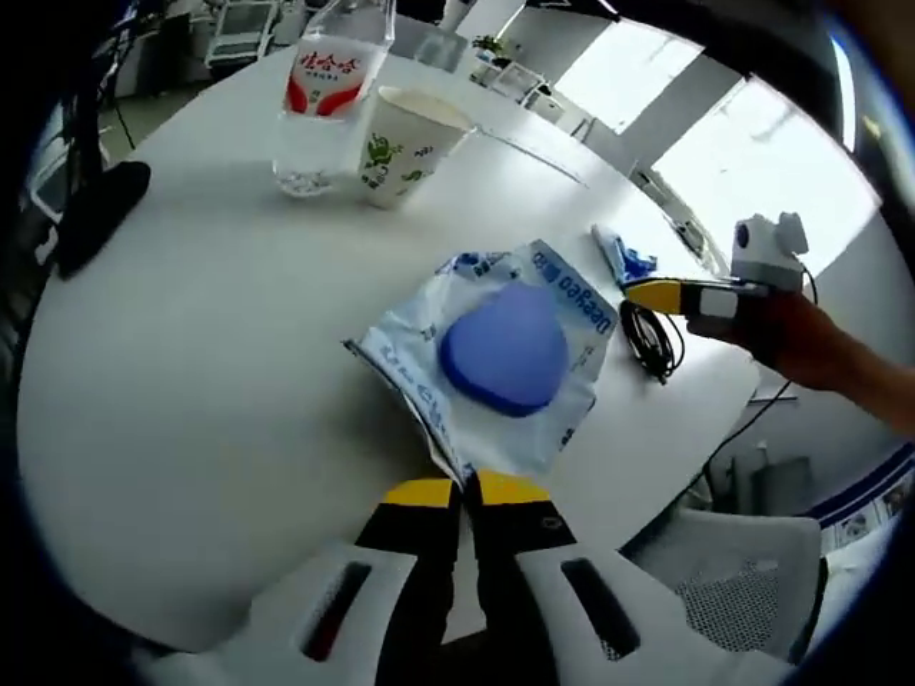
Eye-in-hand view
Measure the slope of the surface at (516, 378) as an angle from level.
2°
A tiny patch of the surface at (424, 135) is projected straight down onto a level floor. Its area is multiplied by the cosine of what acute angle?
84°
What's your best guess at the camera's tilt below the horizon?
50°
